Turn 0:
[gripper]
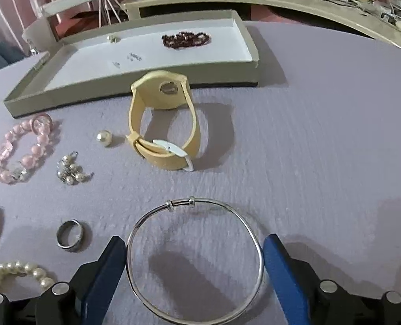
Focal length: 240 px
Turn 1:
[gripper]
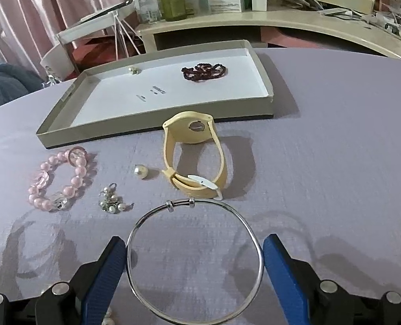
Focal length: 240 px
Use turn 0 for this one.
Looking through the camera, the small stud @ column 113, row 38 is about 33.7cm away.
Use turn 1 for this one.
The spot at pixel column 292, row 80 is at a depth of 30.3cm.
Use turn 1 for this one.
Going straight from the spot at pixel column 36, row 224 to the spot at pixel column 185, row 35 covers 72.0cm.
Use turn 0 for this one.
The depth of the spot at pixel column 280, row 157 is 16.7cm.
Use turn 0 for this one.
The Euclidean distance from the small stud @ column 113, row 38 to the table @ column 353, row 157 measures 36.7cm.
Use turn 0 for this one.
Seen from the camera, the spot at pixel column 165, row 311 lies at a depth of 10.8cm.
